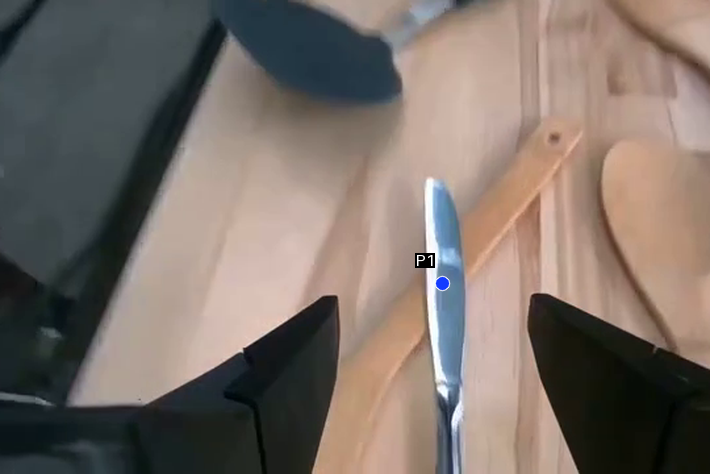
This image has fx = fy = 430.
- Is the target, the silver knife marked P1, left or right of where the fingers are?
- Right.
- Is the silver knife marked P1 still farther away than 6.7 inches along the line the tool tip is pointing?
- Nope.
